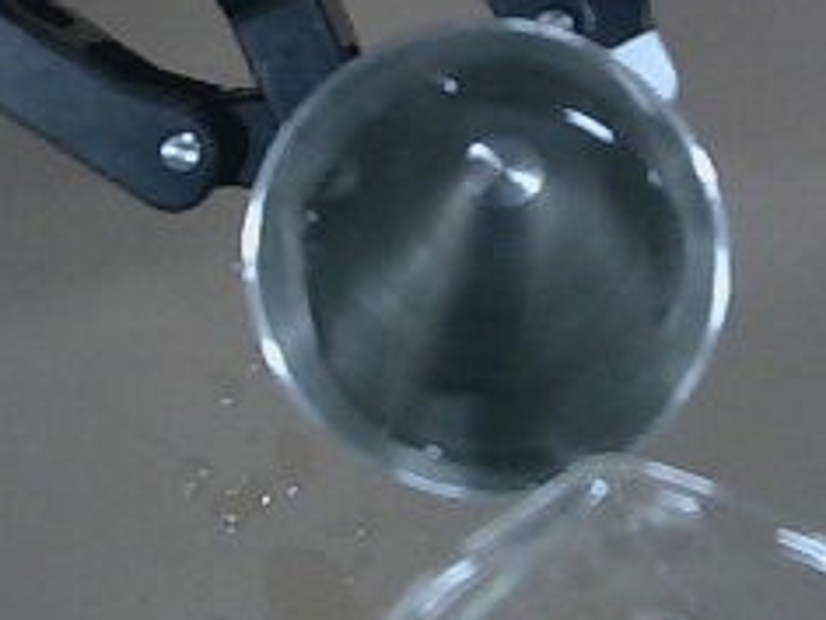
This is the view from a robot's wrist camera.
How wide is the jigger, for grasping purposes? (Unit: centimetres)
That'd be about 4.9 centimetres.

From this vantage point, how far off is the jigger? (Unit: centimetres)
Depth: 17.4 centimetres.

